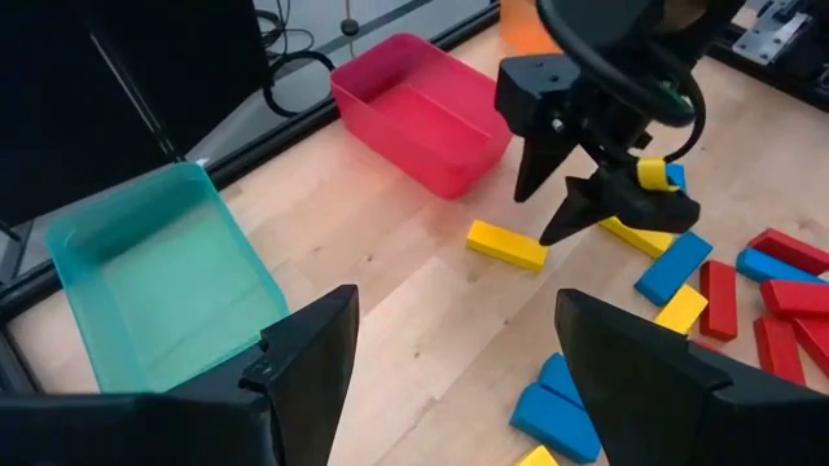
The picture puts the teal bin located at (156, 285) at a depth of 14.6 in.
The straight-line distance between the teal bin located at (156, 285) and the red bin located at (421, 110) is 13.3 in.
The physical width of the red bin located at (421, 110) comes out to 7.6 in.
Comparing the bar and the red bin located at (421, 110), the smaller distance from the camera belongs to the bar.
